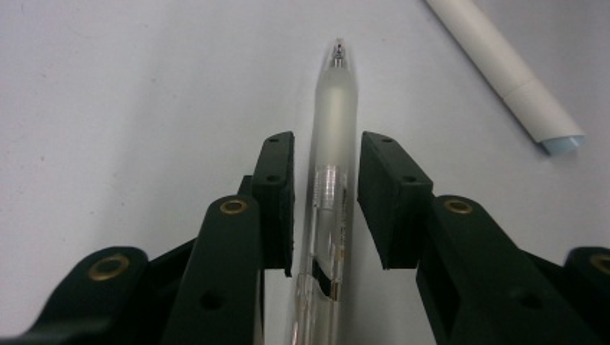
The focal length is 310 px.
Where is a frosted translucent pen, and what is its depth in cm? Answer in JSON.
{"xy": [321, 276], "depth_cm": 9.4}
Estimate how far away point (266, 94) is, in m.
0.127
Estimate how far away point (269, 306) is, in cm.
9.9
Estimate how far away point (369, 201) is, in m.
0.092
